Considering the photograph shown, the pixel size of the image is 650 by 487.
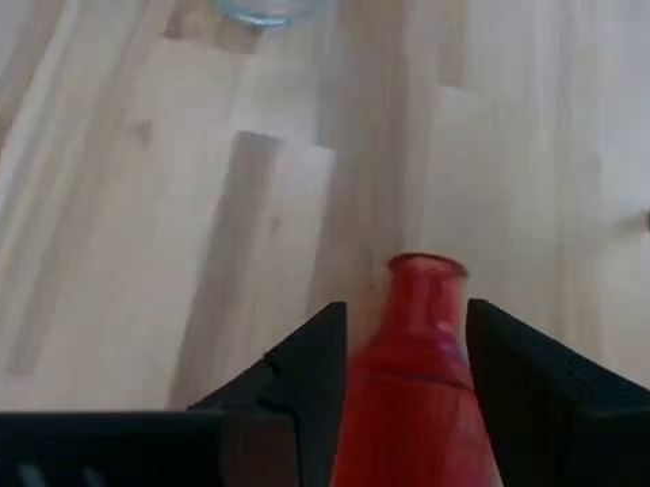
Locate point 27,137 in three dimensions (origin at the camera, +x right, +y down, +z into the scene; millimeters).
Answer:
(-122, -44, 192)

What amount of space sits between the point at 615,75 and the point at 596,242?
0.336 ft

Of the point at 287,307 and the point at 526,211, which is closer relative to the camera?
the point at 287,307

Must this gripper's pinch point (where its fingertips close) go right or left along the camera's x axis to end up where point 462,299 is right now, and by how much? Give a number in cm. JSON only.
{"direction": "right", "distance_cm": 3.8}

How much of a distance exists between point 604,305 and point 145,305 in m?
0.20

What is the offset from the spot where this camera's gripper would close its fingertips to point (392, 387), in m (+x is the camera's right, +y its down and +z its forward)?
(0.004, 0.035, 0.052)

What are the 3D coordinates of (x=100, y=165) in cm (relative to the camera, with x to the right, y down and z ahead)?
(-9.2, -3.2, 19.1)

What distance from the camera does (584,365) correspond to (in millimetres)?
67

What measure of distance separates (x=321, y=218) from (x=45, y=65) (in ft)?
0.45

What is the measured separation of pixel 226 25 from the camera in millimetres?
215

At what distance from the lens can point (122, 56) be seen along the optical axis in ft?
0.68

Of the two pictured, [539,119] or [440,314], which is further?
[539,119]

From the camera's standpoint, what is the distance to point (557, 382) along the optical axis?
0.06 meters

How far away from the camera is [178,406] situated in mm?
167

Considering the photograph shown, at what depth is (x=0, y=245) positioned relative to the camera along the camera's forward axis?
0.18 m

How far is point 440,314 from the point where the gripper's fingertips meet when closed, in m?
0.07

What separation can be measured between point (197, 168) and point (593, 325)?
0.19 meters

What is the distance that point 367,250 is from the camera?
0.621 feet

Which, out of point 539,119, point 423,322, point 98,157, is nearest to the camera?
point 423,322

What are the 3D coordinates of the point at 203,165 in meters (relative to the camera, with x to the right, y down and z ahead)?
(-0.051, -0.033, 0.194)

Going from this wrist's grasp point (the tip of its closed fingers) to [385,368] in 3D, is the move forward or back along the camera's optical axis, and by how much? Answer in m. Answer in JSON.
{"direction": "forward", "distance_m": 0.055}

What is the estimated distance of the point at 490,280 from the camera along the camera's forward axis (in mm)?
189

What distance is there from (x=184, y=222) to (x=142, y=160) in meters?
0.03

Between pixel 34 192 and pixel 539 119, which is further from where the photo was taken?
pixel 539 119

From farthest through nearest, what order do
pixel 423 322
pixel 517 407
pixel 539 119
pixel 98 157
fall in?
pixel 539 119, pixel 98 157, pixel 423 322, pixel 517 407

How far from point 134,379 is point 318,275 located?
0.08m

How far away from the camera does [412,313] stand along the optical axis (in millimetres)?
171
